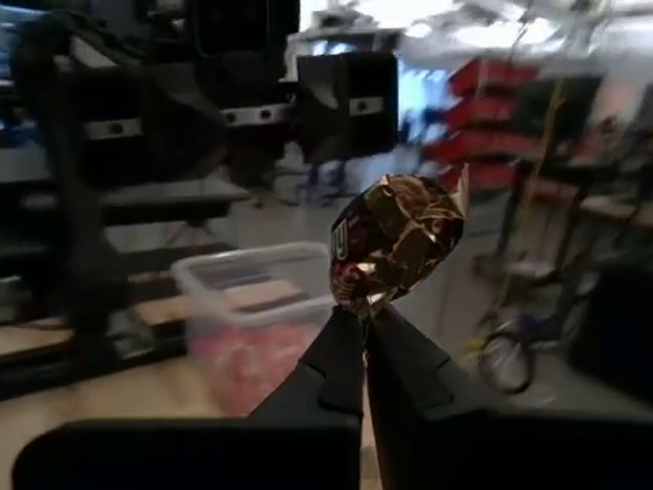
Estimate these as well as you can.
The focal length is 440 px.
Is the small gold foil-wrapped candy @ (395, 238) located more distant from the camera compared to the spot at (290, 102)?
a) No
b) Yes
a
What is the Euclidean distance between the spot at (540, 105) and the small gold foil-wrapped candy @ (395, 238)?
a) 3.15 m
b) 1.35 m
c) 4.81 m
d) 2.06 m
a
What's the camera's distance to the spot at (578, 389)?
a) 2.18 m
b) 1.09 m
a
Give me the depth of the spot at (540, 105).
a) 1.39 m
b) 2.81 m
b
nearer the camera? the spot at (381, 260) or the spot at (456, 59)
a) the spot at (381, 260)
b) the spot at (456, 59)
a
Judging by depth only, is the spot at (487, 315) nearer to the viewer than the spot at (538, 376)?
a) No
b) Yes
a
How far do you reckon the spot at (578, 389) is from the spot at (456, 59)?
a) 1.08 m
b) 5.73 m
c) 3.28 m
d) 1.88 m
c
